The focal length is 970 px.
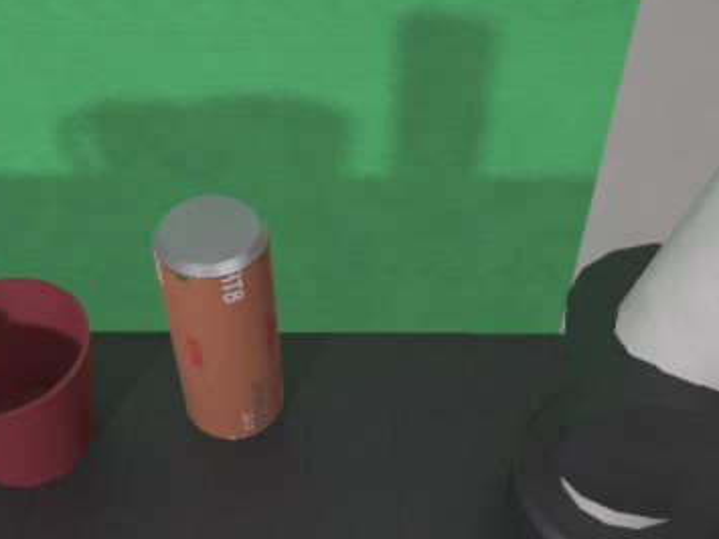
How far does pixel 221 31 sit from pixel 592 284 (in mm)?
413

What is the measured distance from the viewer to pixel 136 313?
0.96 meters

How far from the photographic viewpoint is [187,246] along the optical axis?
1.411 feet

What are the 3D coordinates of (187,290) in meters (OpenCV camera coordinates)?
(-0.076, 0.009, 0.431)

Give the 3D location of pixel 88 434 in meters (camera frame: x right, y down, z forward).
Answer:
(-0.142, 0.086, 0.507)

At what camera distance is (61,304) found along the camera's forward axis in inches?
19.40

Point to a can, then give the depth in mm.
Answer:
(221,313), 440 mm

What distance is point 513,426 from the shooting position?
525mm

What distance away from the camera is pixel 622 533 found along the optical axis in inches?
17.43

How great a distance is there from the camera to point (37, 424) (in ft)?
1.48

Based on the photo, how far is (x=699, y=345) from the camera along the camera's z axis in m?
0.35

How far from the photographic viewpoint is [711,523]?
0.45 metres

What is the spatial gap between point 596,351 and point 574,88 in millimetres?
418

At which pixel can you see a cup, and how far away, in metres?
[1, 371], 0.521 metres
